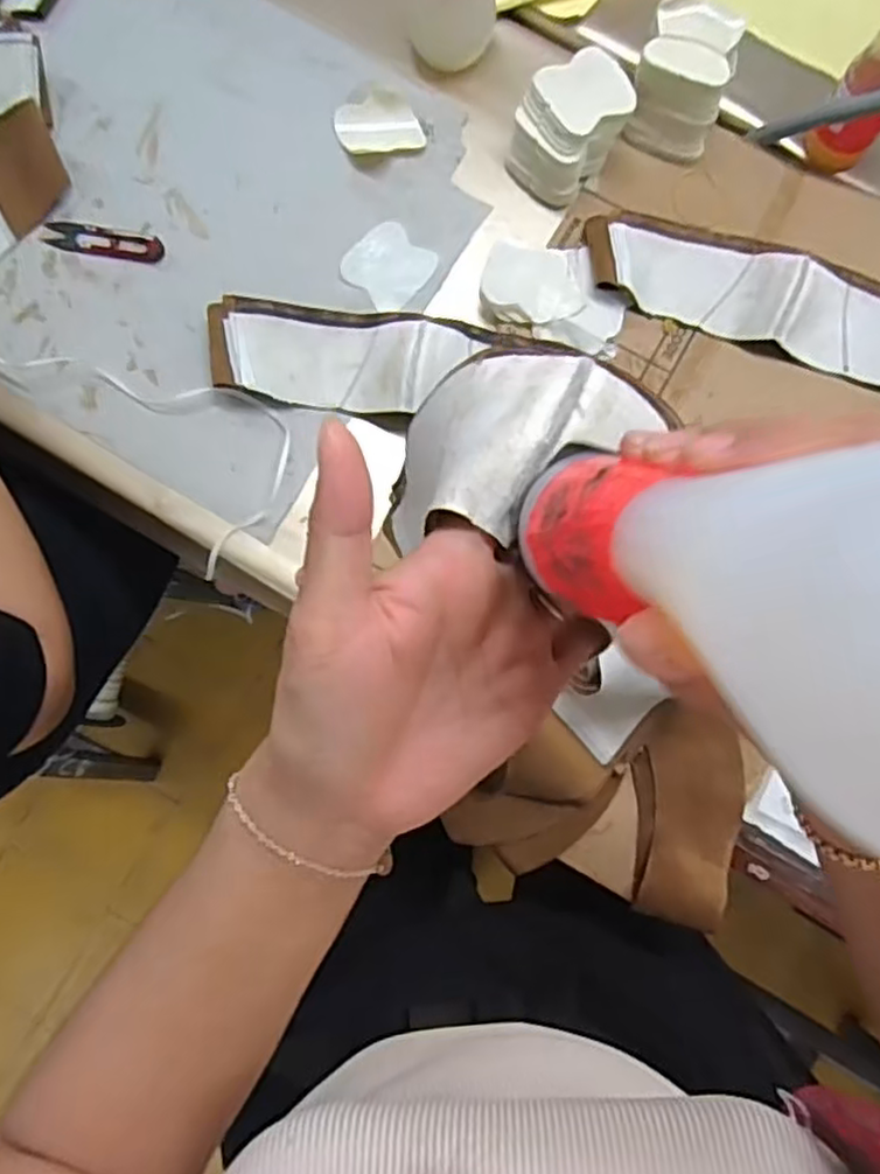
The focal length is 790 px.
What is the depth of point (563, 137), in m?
0.60
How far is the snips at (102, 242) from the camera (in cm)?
65.0
